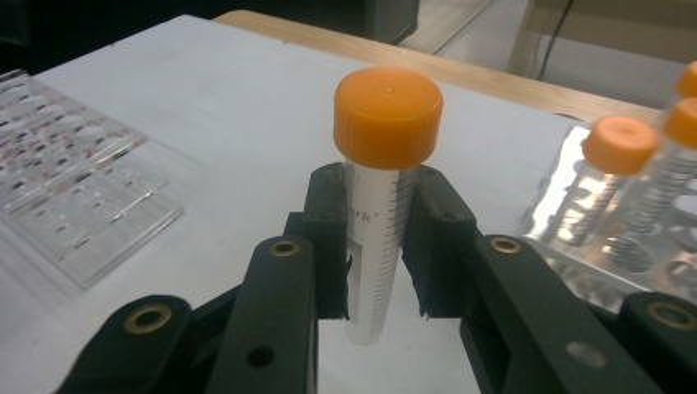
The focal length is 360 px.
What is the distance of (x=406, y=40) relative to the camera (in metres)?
2.05

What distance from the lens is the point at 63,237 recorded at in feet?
0.77

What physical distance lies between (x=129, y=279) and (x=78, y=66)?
35.2 centimetres

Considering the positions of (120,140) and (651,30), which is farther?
(651,30)

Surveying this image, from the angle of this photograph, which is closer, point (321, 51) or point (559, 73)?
point (321, 51)

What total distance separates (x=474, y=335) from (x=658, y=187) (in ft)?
0.42

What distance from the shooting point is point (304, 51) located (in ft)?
1.49

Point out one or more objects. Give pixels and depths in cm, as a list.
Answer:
- orange-capped tubes (380, 204): 7.4 cm

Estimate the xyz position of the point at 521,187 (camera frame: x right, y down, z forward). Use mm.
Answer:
(137, -7, 282)

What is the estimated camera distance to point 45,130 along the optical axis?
0.23 meters

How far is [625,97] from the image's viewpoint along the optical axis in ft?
5.36

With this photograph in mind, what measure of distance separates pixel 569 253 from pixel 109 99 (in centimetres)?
43.9

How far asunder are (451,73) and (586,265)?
0.36 meters

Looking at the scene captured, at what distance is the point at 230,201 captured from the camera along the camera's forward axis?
0.906 feet

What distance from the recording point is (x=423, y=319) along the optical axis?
208 mm

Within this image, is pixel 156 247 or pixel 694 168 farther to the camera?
pixel 156 247

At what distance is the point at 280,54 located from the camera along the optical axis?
0.45 m

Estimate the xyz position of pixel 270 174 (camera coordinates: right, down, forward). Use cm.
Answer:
(-6.4, -1.8, 29.6)
